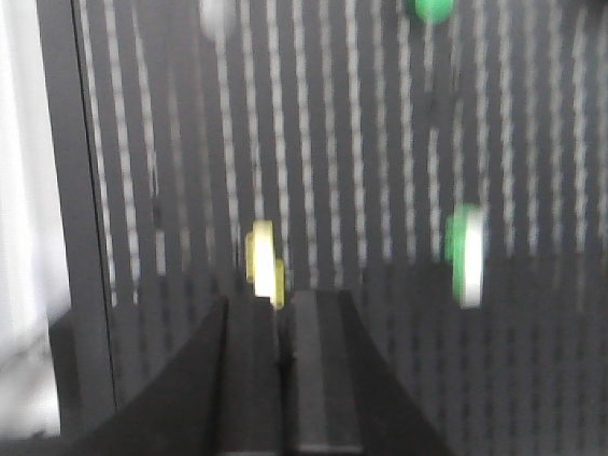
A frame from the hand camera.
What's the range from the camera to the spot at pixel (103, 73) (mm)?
282 mm

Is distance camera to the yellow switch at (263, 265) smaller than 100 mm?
Nope

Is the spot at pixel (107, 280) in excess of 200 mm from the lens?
Yep

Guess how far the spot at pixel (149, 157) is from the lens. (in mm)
302 mm

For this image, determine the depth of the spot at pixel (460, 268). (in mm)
349 mm

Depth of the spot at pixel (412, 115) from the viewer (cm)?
31.1 cm

